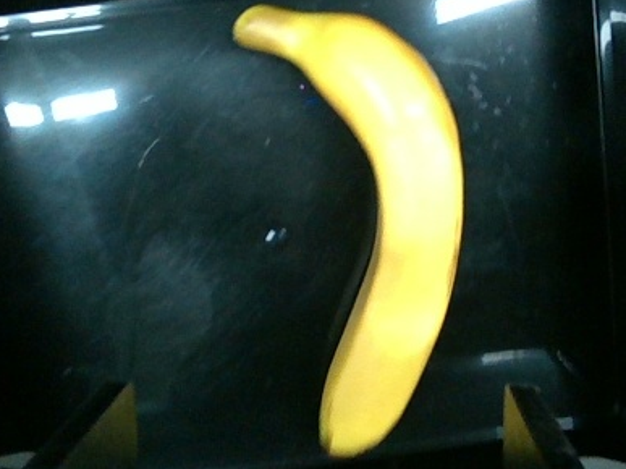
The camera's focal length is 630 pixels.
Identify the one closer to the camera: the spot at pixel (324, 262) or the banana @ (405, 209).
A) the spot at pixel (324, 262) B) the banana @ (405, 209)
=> B
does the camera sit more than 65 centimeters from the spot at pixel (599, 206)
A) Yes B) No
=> B
